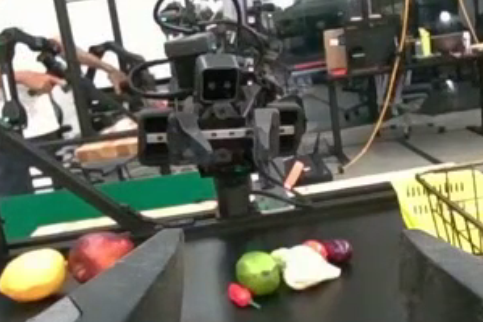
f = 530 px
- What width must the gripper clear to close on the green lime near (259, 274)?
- The green lime near (259, 274): about 0.046 meters.
